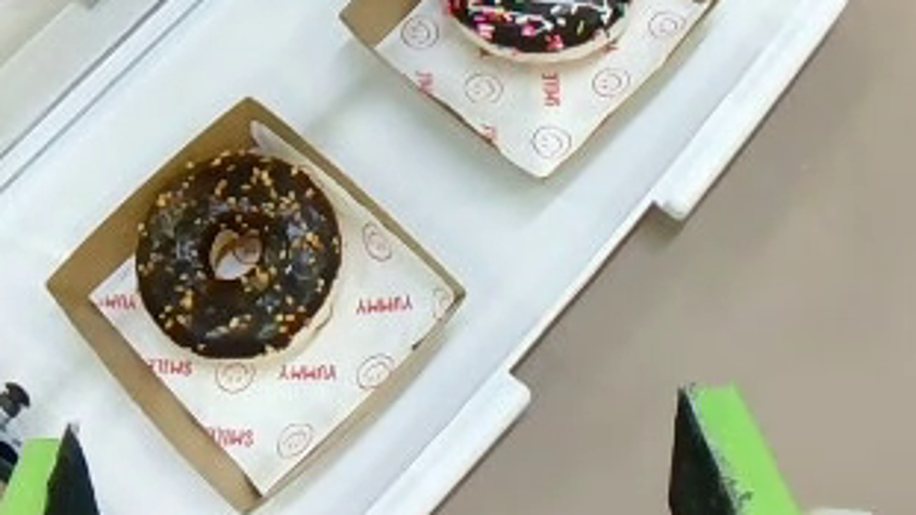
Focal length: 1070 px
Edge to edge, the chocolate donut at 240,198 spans 3.6 in.
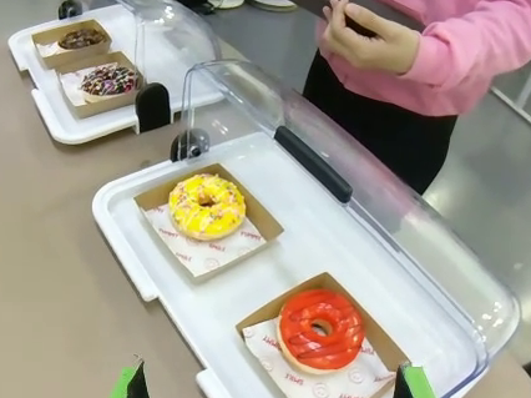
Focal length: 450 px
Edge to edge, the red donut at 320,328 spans 3.6 in.
